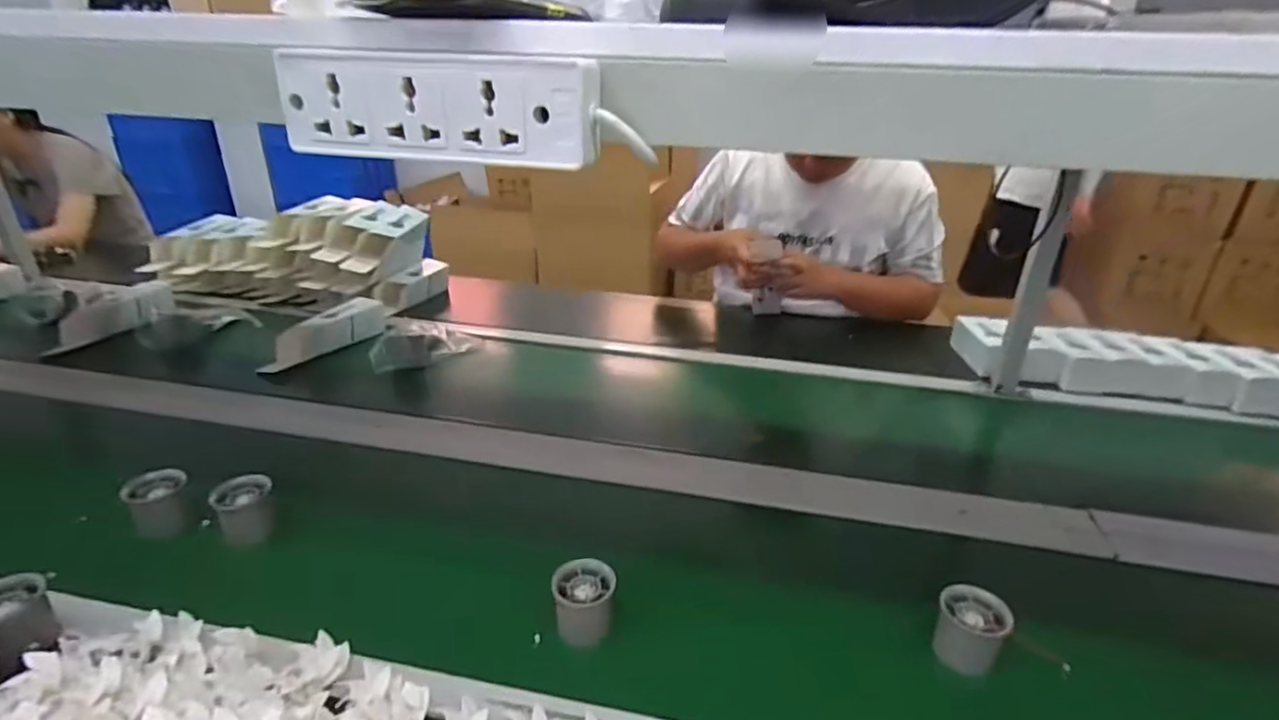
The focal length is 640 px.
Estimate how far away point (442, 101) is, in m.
0.305
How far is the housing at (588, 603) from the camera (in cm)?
59.2
